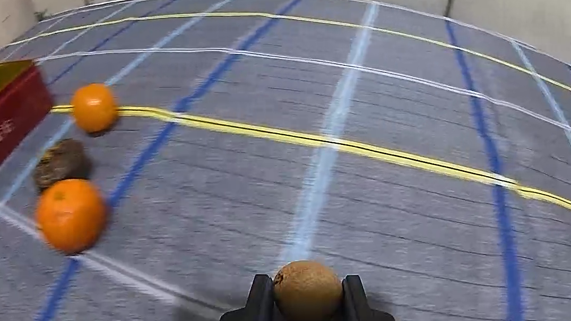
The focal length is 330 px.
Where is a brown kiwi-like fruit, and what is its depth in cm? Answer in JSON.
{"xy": [309, 292], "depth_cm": 10.7}
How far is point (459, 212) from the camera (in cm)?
15.7
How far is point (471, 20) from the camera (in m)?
0.609
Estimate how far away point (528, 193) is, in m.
0.167
